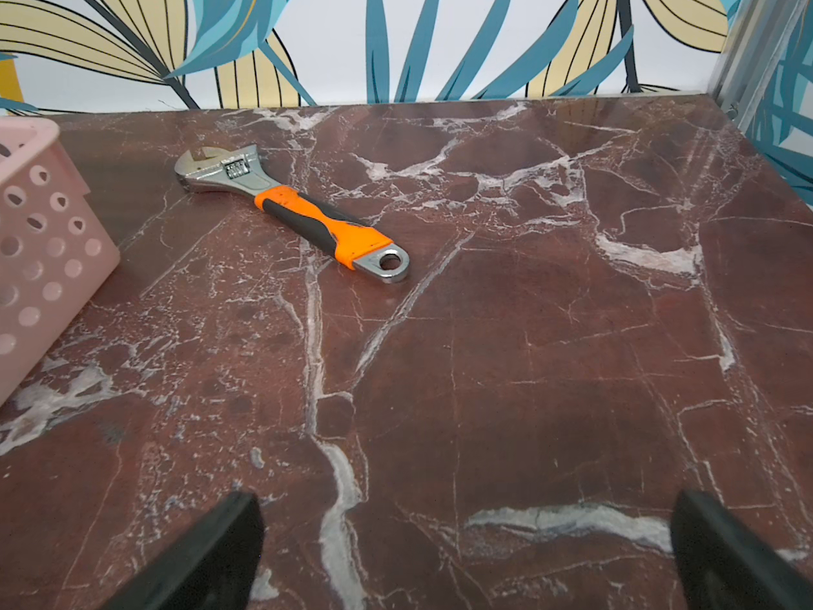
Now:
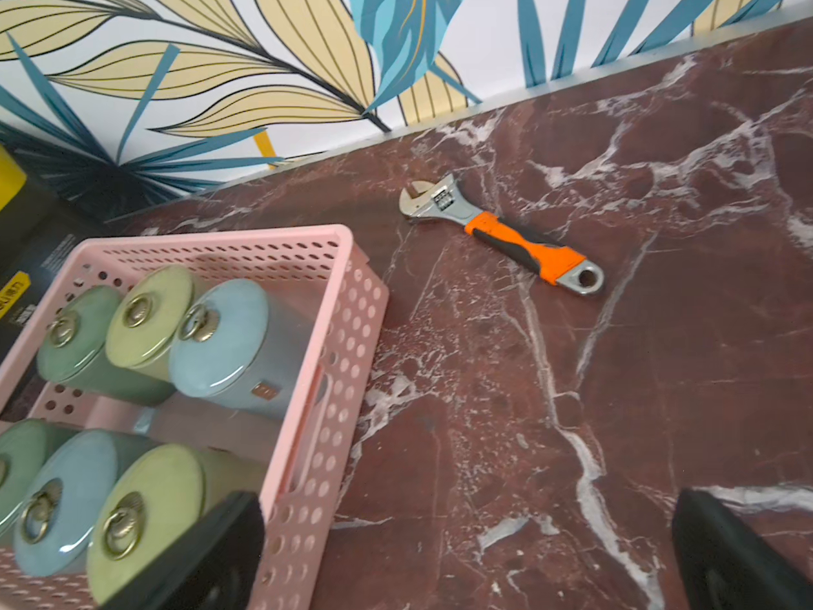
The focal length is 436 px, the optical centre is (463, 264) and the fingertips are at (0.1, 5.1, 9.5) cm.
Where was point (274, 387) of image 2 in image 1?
out of view
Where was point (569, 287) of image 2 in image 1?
[367, 269]
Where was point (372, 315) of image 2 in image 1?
[73, 274]
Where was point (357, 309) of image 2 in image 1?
[42, 250]
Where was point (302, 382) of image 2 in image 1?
out of view
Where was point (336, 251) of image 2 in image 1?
[21, 152]
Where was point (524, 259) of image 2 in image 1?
[320, 236]
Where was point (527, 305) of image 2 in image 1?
[311, 290]
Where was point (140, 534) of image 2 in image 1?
out of view
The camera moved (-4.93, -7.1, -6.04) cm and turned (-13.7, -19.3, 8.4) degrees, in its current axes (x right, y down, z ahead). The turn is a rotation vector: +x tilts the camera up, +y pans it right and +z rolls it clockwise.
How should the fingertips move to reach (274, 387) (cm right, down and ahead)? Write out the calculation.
Match in image 1: out of view, so can't triangulate
Depth by eye ≈ 30.9 cm
Right of the camera ≈ -13.4 cm
Down from the camera ≈ 8.1 cm
Offset = (right, down, depth) - fingertips = (-13.4, 8.1, 30.9) - (0.1, 5.1, 9.5) = (-13.5, 3.0, 21.4) cm
Between the fingers? no
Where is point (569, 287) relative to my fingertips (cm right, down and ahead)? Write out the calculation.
Match in image 1: (367, 269)
Lens distortion: small
With the camera's turn undone = (367, 269) rotated by (13.7, 19.3, -8.4) degrees = (509, 167)
Shift in y = 167 - 287 = -120 px
Pixels from centre = 167 - 264 = -97 px
Depth = (focal length × move down - pixels from centre × move ahead) / shift = (436 × (-7.1) - (-97) × (-6.04)) / (-120) = (-3095.6 - 585.88) / (-120) = -3681.48 / (-120) = 30.7 cm
Right of the camera = (x - centre x) × depth / focal length = (569 - 463) × 30.7 / 436 = 7.5 cm
Down from the camera = (y - centre y) × depth / focal length = (287 - 264) × 30.7 / 436 = 1.6 cm
Offset = (right, down, depth) - fingertips = (7.5, 1.6, 30.7) - (0.1, 5.1, 9.5) = (7.4, -3.5, 21.2) cm
Between the fingers? no
